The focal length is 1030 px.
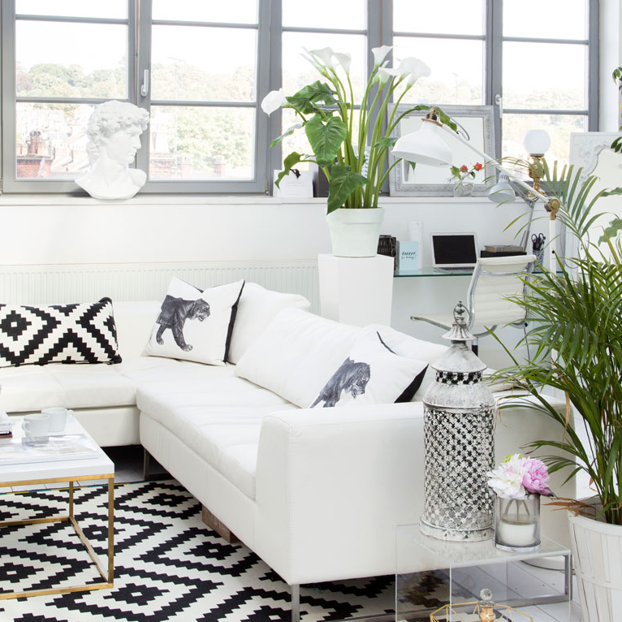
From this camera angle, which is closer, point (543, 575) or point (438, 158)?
point (543, 575)

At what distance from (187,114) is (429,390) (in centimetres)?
348

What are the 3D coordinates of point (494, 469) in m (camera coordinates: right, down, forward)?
(0.50, 0.43, 2.80)

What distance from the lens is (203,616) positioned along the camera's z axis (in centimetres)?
303

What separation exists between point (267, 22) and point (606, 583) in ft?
13.2

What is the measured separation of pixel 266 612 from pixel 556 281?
130 centimetres

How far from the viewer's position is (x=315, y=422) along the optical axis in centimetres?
291

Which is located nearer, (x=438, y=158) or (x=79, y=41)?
(x=438, y=158)

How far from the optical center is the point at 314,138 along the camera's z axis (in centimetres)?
467

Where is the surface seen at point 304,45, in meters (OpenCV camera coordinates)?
(-0.04, -1.59, 6.13)

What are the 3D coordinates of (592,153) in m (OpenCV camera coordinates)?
(1.64, -0.91, 5.98)

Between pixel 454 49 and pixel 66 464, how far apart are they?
4.11m

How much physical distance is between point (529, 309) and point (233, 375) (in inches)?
81.1

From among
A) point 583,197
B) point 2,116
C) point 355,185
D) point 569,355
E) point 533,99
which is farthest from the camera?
point 533,99

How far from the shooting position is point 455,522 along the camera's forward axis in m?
2.80

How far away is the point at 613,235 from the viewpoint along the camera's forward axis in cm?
354

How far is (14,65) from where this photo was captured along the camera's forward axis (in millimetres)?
5569

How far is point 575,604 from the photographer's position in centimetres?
317

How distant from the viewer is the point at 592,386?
2.86 m

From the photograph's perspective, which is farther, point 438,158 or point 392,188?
point 392,188

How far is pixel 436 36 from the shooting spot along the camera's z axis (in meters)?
6.32

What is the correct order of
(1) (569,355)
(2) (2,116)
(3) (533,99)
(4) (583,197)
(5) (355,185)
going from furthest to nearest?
(3) (533,99) > (2) (2,116) > (5) (355,185) > (4) (583,197) > (1) (569,355)

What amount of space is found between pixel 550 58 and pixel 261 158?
6.69 ft
